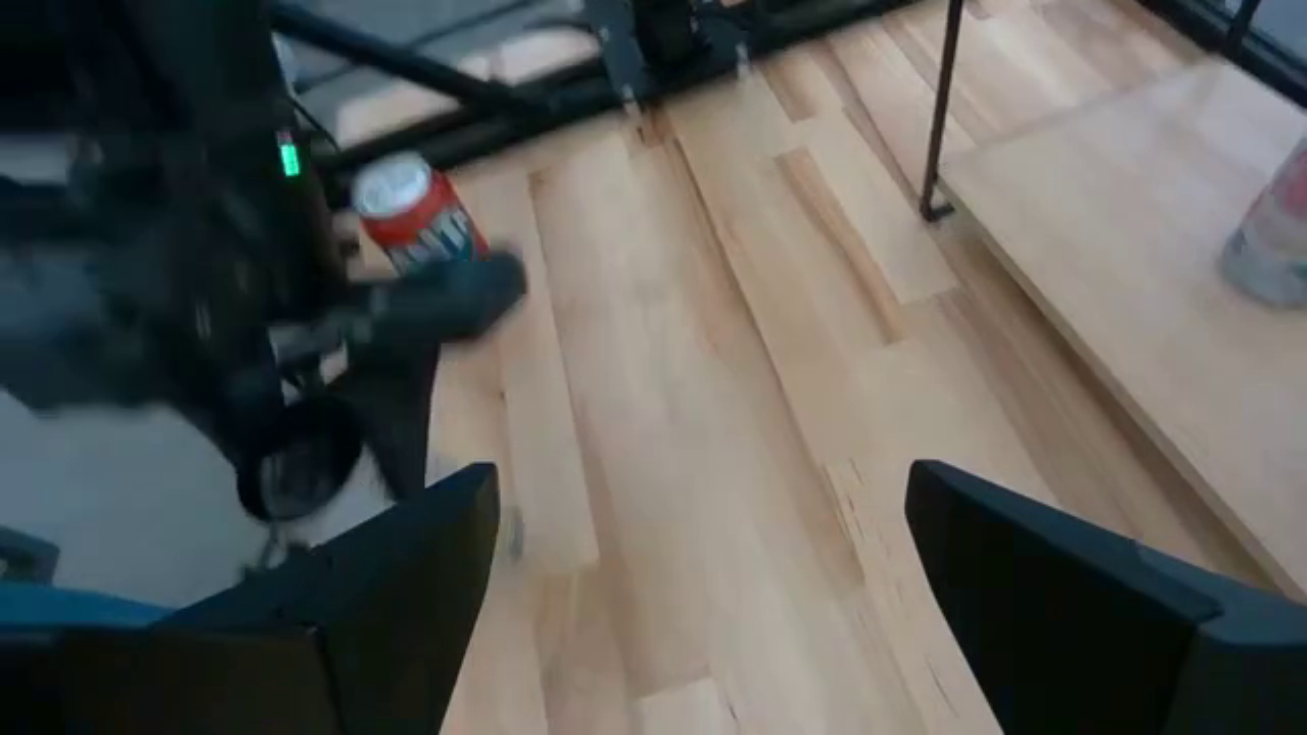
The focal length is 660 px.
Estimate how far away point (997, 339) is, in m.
0.41
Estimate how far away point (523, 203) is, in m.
0.58
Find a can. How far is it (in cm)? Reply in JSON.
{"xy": [419, 225], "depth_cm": 43.0}
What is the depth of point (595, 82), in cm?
61.8
